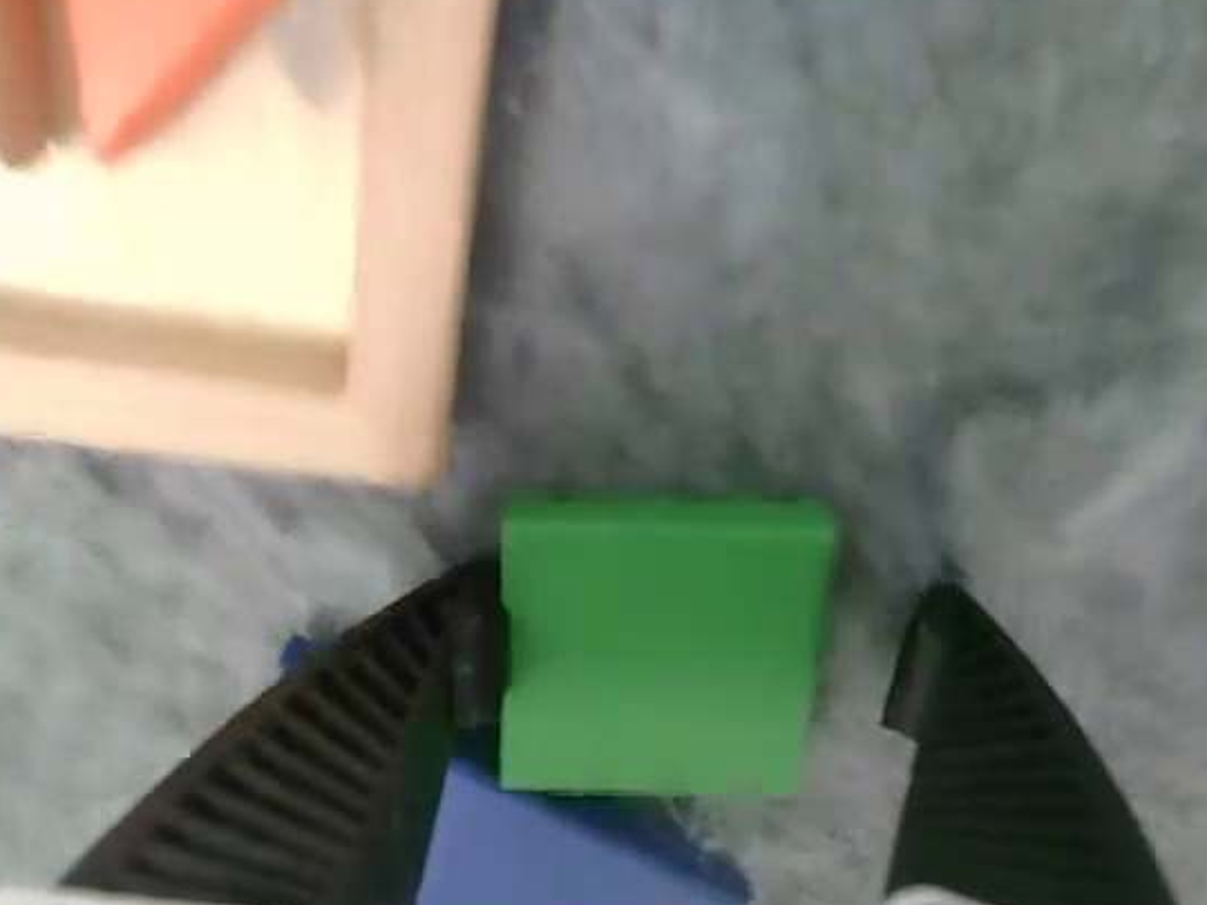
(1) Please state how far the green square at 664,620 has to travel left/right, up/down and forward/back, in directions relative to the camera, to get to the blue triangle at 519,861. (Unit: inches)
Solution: left by 0.7 / down by 1.4 / forward by 0.8
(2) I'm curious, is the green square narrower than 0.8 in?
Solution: no
